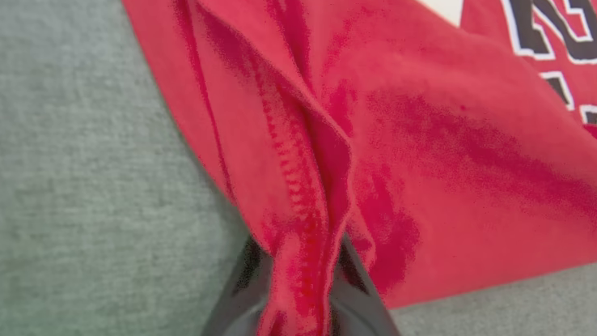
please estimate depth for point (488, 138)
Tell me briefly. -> It's roughly 0.122 meters from the lens.
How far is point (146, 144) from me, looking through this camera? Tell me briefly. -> 0.086 meters.
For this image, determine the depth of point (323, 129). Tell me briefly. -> Point (323, 129) sits about 0.102 meters away.
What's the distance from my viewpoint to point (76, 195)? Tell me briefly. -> 0.077 meters or so.
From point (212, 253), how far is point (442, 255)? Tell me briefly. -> Around 0.069 meters.
